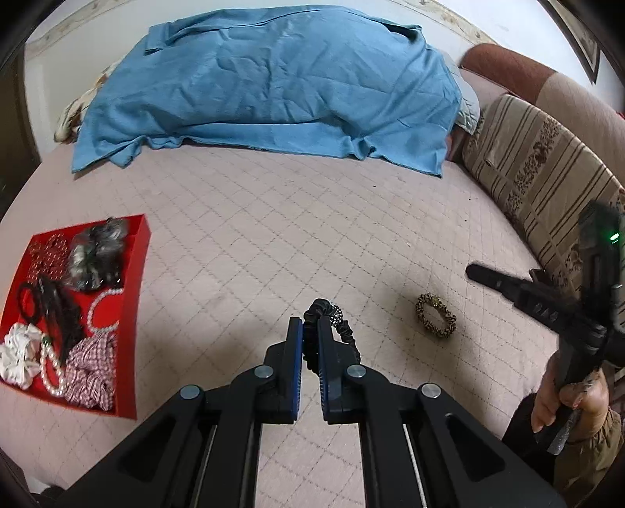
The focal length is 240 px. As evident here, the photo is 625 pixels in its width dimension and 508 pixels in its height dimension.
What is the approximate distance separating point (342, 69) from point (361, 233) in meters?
0.371

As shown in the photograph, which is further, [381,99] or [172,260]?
[381,99]

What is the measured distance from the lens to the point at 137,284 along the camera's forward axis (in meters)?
0.215

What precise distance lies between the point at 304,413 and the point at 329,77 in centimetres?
56.4

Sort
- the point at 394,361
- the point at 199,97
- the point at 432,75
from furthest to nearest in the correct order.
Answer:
the point at 432,75, the point at 199,97, the point at 394,361

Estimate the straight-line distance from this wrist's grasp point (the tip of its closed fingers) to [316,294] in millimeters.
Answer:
133

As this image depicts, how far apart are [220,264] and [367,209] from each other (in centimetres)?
24.4

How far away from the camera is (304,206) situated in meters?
0.352

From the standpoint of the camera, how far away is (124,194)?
307 millimetres

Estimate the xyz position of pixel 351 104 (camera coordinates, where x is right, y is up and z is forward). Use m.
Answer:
(0.089, 0.344, 0.437)

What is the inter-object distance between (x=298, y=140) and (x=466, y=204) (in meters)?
0.409

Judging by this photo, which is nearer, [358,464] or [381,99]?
[358,464]

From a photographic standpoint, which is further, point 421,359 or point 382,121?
point 382,121

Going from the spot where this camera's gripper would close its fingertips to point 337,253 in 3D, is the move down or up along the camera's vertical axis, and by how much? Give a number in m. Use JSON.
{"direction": "up", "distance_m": 0.046}

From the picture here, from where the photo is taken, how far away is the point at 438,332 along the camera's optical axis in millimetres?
253

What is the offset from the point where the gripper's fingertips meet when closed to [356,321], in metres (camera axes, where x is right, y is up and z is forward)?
(0.049, -0.029, 0.119)

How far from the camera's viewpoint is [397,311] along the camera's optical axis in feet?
0.873

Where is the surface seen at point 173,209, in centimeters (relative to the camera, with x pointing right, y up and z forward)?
(-20.0, 7.7, 30.4)

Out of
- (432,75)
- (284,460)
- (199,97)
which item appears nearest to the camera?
(284,460)

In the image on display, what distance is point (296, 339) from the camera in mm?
98

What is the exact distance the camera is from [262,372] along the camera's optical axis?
0.078 metres

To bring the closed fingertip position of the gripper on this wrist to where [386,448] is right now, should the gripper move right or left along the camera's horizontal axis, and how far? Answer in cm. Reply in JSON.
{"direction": "right", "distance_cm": 1.9}

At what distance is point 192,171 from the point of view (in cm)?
36.7

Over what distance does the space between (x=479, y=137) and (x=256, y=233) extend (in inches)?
28.13

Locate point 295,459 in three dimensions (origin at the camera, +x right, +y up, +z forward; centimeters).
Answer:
(-1.3, -16.4, 15.0)

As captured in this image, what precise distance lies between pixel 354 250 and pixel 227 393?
0.271 m

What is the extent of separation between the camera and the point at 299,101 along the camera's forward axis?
425mm
